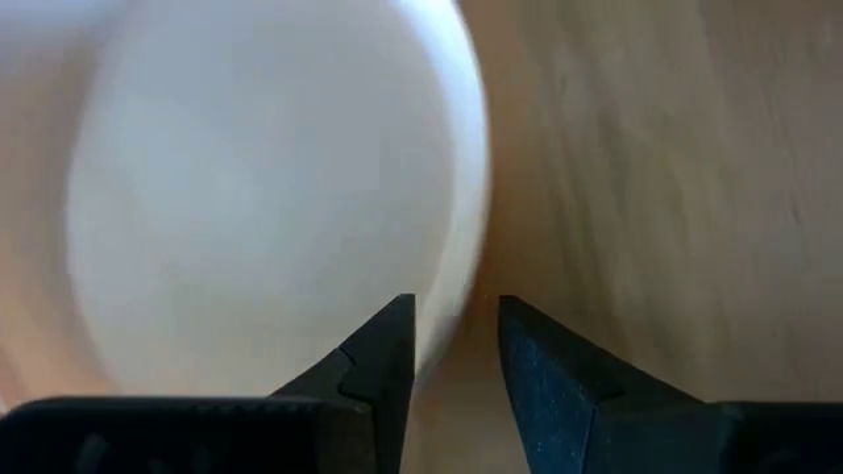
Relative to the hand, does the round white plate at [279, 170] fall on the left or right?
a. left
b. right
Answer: a.
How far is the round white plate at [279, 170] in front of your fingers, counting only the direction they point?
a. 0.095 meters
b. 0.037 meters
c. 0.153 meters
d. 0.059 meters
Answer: b.
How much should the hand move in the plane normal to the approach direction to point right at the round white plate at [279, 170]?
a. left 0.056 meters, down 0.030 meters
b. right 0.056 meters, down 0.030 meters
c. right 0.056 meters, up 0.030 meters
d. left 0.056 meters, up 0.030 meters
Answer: d.
